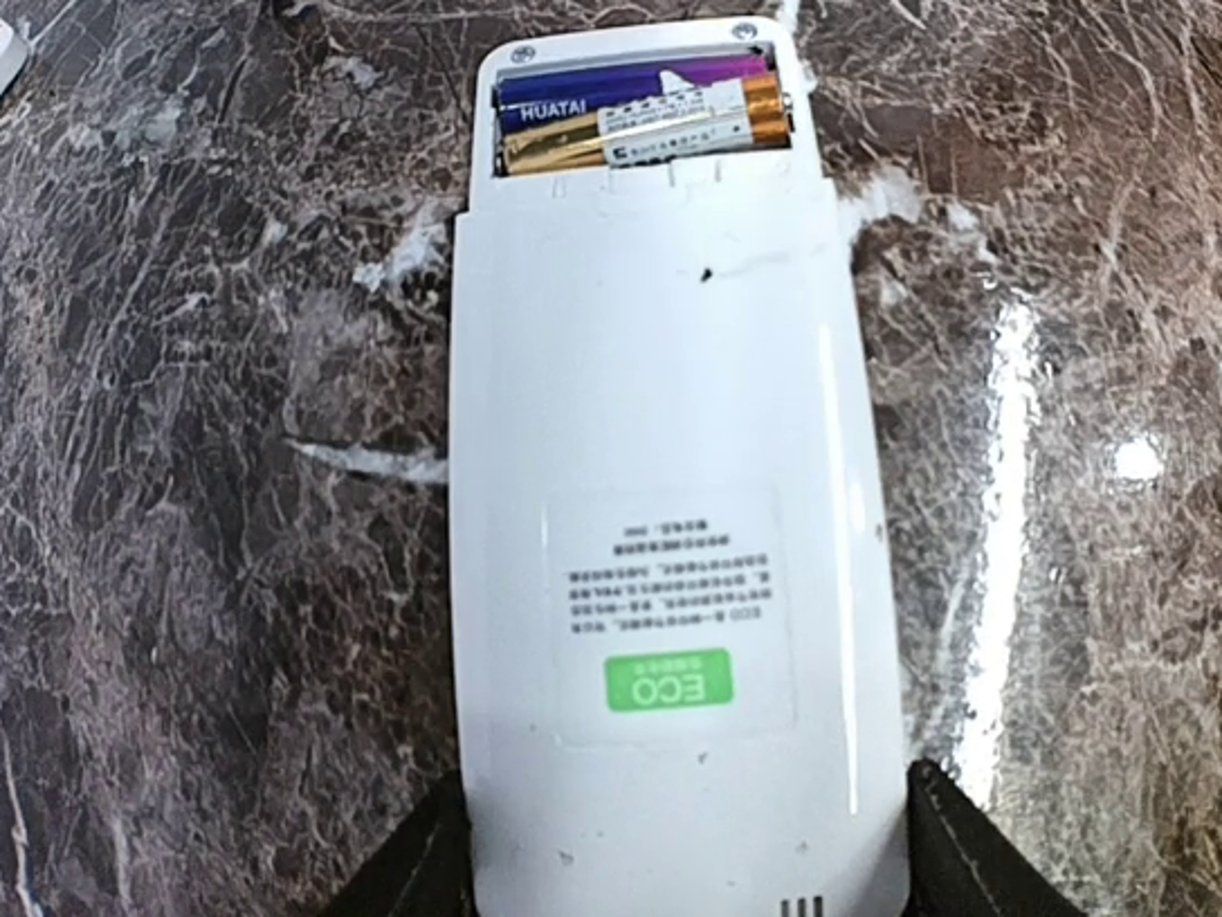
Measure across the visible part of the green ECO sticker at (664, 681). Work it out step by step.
True size: about 1.4 cm
Edge pixels: (608, 686), (731, 676)
Size in pixels = sqrt((731 - 608)^2 + (686 - 676)^2) = 123 px
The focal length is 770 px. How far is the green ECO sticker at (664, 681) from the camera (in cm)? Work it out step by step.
Depth = focal length * true size / size in pixels = 770 * 1.4 / 123 = 8.8 cm
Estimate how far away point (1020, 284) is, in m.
0.11
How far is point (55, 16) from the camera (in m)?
0.16
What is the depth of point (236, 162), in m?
0.13
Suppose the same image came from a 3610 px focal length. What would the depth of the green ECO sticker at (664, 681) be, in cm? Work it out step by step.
Depth = focal length * true size / size in pixels = 3610 * 1.4 / 123 = 41.1 cm
